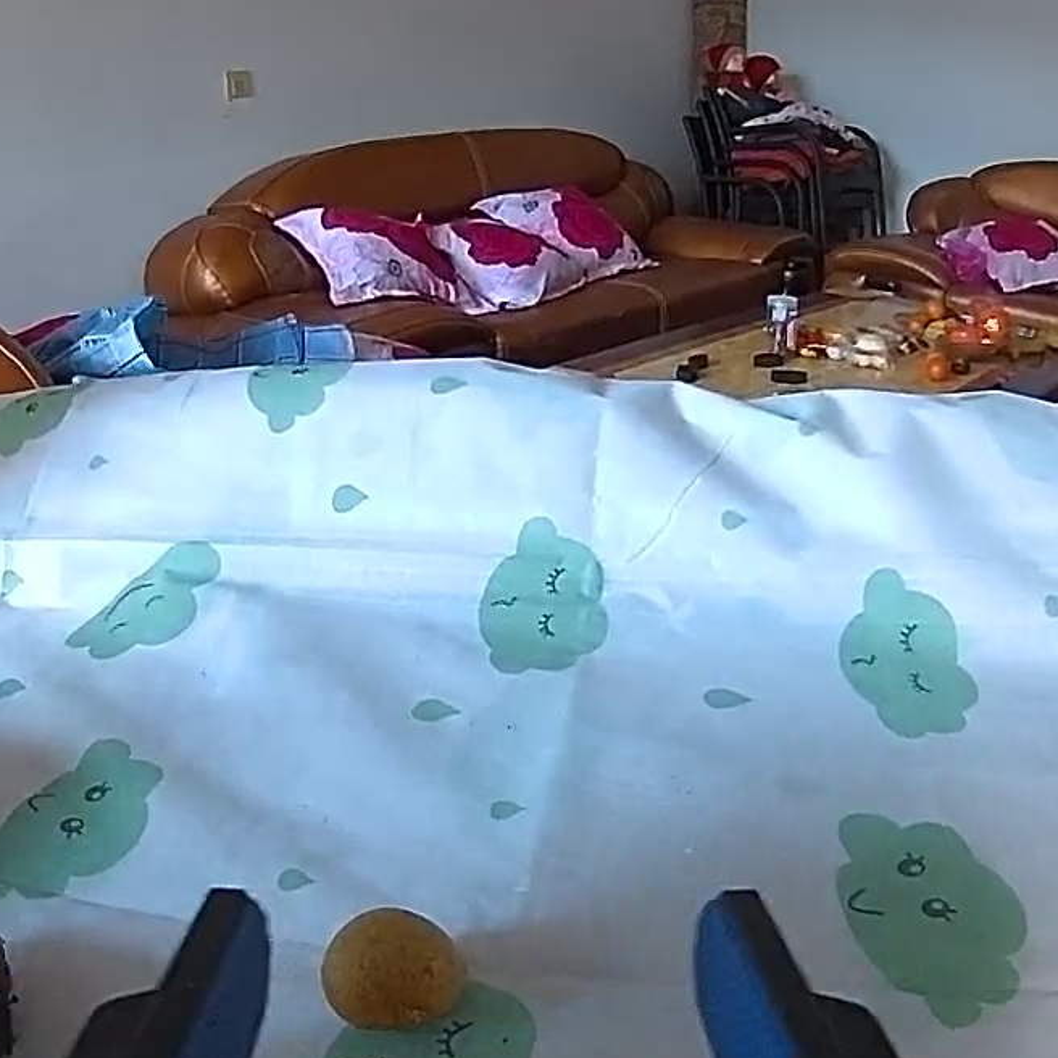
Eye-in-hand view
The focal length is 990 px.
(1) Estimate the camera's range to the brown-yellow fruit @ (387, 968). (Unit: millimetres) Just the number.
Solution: 187
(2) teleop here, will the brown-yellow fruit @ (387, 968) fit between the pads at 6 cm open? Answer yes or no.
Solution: Yes
